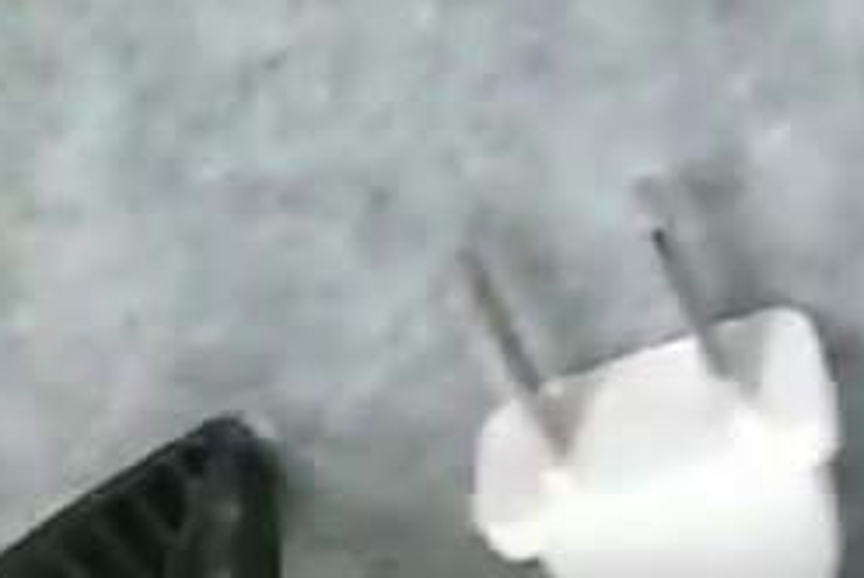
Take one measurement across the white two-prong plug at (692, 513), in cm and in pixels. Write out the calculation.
Real span ≈ 2.6 cm
Endpoints: (486, 540), (833, 496)
Span in pixels = √((833 − 486)² + (540 − 496)²) = 350 px
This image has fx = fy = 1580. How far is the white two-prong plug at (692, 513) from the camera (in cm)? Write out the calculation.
Depth = focal length × real span ÷ span in pixels = 1580 × 2.6 ÷ 350 = 11.7 cm
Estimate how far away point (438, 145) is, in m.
0.114
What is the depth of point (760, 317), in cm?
12.0
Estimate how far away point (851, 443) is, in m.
0.126
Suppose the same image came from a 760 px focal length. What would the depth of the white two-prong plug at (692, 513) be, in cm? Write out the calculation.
Depth = focal length × real span ÷ span in pixels = 760 × 2.6 ÷ 350 = 5.6 cm
